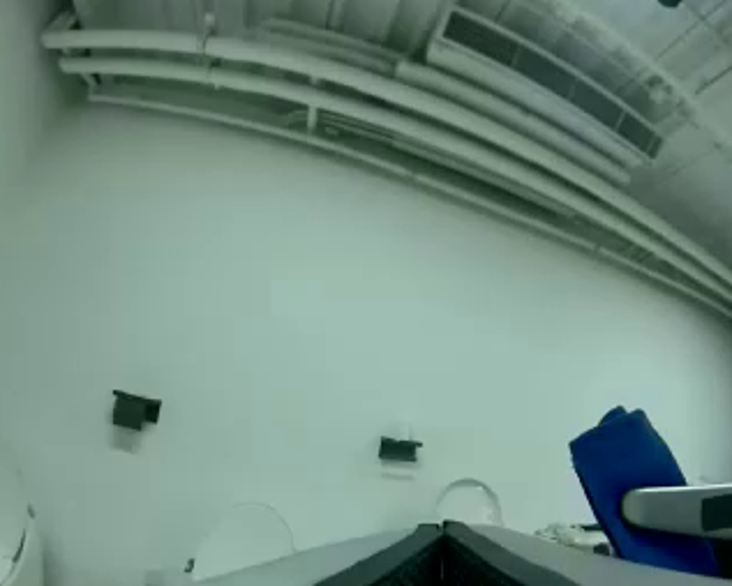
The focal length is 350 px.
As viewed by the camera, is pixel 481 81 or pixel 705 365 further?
pixel 705 365

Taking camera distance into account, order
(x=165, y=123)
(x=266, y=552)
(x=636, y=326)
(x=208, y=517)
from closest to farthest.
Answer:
(x=266, y=552)
(x=208, y=517)
(x=165, y=123)
(x=636, y=326)

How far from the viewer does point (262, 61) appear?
1.44 metres

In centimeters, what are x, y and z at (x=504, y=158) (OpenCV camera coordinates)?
(68.9, -72.0, 169.4)

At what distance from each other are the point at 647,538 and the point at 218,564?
49.28 inches

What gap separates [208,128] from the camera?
6.026 ft

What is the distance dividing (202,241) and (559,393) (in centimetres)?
200.2

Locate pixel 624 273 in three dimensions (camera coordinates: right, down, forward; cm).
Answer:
(185.0, -20.5, 213.0)

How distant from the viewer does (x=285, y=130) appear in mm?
1811

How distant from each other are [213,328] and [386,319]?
0.78 metres

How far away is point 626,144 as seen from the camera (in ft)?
4.66

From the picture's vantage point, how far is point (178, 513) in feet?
3.94

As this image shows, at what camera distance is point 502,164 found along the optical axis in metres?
1.71

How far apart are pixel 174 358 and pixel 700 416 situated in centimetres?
353.1

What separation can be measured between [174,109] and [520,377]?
233.2cm

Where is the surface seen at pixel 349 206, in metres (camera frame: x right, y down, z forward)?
(-0.088, -0.449, 1.831)

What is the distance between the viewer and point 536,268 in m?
1.95

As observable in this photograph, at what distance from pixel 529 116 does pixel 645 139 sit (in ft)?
2.04

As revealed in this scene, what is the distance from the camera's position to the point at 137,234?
1.57 metres

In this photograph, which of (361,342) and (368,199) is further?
(368,199)

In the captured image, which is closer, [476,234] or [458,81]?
[458,81]

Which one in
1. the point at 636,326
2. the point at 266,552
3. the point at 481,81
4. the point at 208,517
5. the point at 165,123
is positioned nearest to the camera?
the point at 266,552

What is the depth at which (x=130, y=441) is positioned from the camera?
49.90 inches
